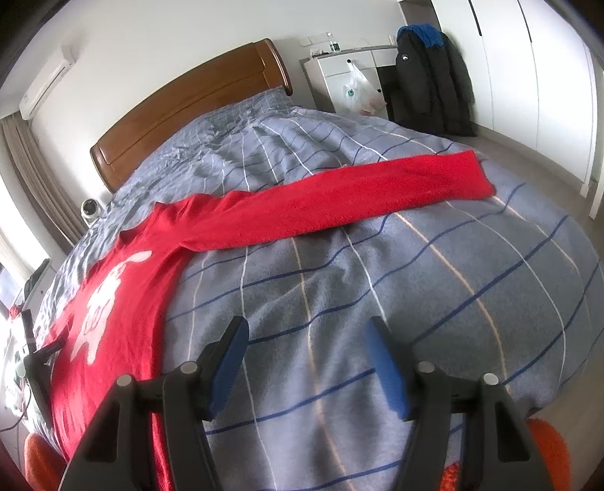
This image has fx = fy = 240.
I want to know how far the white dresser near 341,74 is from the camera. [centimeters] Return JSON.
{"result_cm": 124.9}
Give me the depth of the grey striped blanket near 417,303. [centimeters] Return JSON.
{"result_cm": 11.5}
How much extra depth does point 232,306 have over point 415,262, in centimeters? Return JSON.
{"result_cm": 3.5}
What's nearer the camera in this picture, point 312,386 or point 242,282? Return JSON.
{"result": "point 312,386"}
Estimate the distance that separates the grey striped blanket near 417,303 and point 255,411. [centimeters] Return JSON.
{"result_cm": 11.2}
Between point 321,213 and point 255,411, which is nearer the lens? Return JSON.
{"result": "point 255,411"}
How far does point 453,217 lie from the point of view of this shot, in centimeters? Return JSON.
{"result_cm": 14.8}
